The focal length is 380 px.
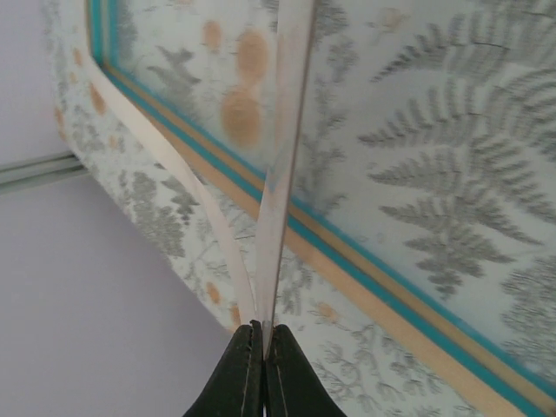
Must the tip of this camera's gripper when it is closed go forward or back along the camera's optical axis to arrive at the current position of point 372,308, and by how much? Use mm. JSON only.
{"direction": "forward", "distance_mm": 101}

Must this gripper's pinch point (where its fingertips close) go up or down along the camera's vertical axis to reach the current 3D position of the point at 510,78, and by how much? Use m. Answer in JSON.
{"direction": "up", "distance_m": 0.082}

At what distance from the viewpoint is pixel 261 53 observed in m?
0.221

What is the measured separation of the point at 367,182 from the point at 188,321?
11.00 inches

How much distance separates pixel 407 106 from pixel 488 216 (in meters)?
0.059

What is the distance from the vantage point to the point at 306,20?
0.621 ft

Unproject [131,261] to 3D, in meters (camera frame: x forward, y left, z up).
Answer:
(0.443, 0.177, -0.064)

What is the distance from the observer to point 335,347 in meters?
0.255

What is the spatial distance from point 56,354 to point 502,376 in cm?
36.2

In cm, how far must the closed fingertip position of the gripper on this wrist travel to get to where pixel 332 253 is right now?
12.1

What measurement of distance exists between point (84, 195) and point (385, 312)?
1.532 ft

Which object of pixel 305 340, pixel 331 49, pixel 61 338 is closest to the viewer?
pixel 331 49

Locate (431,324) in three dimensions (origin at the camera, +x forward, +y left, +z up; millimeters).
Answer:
(186, -74, -56)

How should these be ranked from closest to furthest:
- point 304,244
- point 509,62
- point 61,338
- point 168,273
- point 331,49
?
point 509,62 < point 331,49 < point 304,244 < point 61,338 < point 168,273

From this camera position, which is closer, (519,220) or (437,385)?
(519,220)

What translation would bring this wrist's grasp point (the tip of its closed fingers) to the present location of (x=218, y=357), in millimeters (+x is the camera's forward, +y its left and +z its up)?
(282, 57, -117)

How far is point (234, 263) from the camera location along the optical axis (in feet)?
0.979

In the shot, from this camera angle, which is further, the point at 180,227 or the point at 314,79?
the point at 180,227

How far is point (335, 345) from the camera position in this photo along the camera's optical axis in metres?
0.255

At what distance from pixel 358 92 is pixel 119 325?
0.332 m

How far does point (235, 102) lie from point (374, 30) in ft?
0.349

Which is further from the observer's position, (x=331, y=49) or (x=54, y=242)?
(x=54, y=242)

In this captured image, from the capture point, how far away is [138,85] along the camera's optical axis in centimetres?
33.1

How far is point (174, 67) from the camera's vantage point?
0.935 feet

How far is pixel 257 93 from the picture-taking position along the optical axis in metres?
0.233

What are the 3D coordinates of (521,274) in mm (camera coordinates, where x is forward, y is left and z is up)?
(161, -101, -27)

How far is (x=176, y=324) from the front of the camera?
0.392 meters
